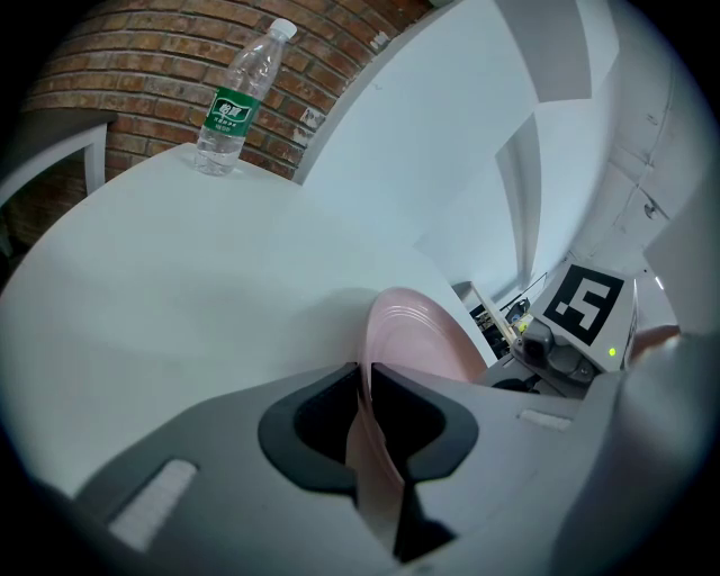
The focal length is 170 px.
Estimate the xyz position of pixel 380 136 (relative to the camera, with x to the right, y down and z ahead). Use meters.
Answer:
(0.041, -0.327, 0.302)

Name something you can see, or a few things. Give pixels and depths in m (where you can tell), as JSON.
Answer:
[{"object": "pink plate", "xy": [419, 332], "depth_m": 0.223}, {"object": "water bottle", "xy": [234, 107]}, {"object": "white counter", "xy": [192, 271]}]

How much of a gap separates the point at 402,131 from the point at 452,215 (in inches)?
25.64

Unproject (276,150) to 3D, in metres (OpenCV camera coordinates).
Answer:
(-0.254, -0.400, 0.392)

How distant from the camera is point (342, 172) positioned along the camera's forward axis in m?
0.346

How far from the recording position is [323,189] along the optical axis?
1.190 ft

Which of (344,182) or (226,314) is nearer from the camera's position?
(226,314)

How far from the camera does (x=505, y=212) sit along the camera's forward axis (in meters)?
0.909

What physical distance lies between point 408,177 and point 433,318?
37.1 centimetres

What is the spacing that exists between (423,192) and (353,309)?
1.434ft

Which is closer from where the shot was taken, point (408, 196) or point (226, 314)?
point (226, 314)

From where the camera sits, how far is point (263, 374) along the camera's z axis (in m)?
0.094

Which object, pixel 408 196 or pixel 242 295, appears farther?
pixel 408 196

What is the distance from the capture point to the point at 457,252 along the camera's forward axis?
1.092 metres

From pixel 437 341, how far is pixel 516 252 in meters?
1.998

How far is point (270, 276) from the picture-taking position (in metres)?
0.148

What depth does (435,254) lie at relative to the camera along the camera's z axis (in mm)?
1038

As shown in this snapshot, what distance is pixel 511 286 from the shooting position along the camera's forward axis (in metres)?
2.325
